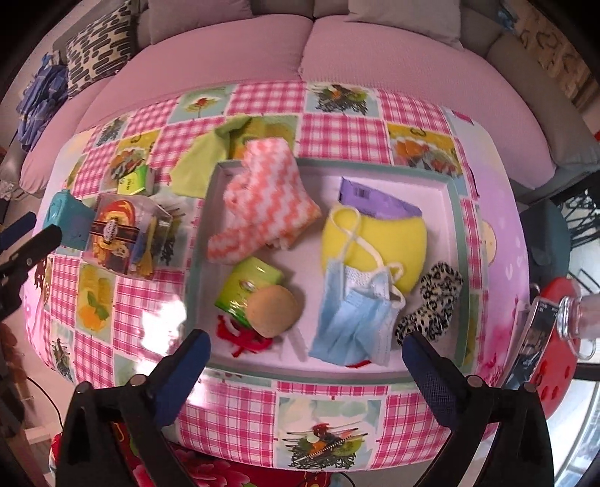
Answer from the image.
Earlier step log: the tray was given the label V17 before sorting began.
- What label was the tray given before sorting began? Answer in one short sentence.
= The tray was given the label V17.
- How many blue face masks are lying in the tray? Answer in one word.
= One
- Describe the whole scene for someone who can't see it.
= A table with a colourful checked covering stands in front of a sofa with pink seats, and a shallow tray on it holds cloths, a face mask and other small items. More small objects lie on the table to the left of the tray, and dark gripper parts show at the edges of the view.
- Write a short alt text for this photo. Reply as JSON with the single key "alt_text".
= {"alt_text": "A tray of assorted household items on a table with a pink checked tablecloth, in front of a sofa"}
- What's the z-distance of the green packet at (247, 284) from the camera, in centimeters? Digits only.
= 22.0
